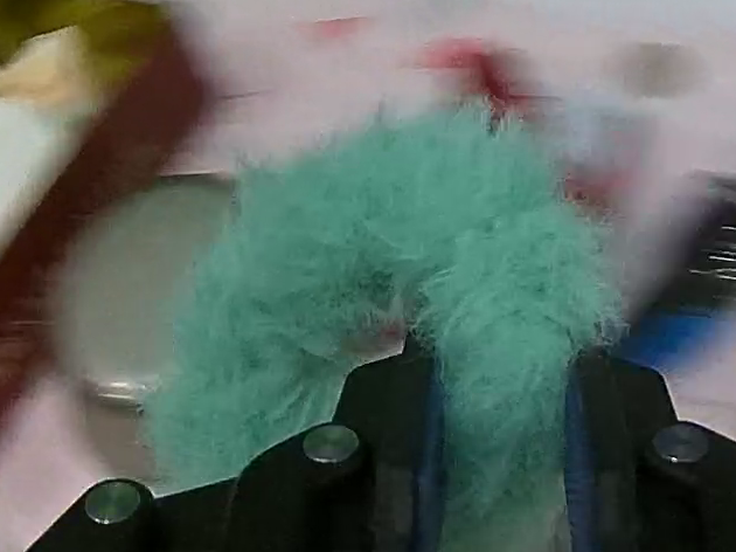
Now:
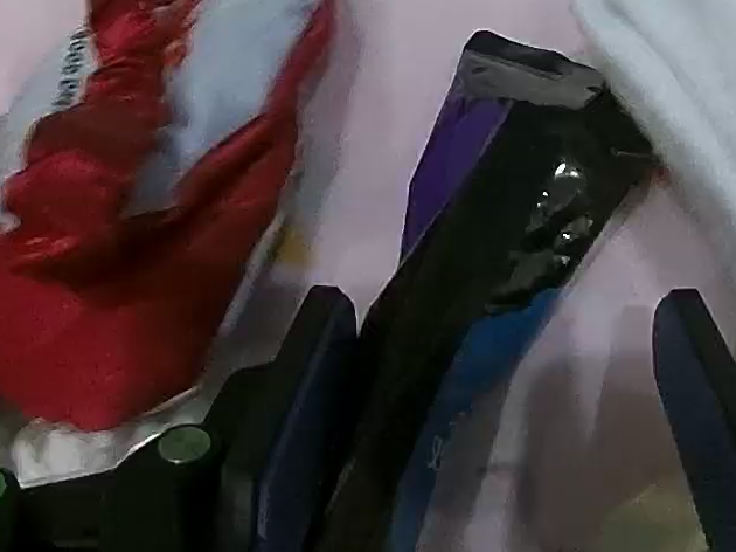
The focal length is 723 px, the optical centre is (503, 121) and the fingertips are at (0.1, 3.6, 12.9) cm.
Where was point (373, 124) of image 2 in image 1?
[639, 199]
